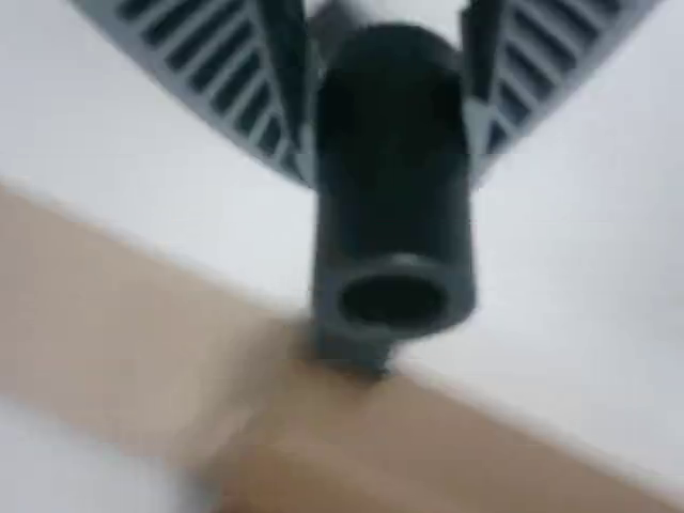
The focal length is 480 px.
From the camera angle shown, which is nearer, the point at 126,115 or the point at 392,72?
the point at 392,72

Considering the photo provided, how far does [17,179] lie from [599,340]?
1.363 feet

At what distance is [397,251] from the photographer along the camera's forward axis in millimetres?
100

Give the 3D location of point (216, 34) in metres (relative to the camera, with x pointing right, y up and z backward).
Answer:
(-0.022, 0.039, -0.088)

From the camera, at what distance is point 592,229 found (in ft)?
1.178

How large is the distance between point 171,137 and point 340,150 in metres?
0.317

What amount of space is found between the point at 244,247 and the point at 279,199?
0.054 metres

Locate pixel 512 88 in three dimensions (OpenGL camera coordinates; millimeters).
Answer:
(36, 33, -99)

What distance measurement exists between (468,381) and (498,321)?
49 millimetres

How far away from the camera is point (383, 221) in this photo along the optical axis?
10.3 centimetres

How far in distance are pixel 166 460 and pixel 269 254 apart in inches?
5.99

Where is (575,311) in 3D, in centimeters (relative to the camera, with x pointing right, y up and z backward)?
(15.2, -4.0, -30.9)

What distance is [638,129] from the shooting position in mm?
373

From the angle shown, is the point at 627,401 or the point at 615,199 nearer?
the point at 627,401

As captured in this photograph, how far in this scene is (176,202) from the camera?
14.91 inches

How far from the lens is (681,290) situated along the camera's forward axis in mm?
322

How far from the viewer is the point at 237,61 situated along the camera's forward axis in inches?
3.73

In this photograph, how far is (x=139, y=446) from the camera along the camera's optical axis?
0.233m

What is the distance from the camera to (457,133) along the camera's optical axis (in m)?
0.117

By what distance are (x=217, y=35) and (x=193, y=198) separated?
1.003ft

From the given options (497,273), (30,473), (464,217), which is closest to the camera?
(464,217)

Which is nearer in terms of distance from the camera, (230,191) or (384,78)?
(384,78)

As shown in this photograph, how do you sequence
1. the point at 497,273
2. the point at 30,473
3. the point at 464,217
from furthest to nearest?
the point at 497,273, the point at 30,473, the point at 464,217
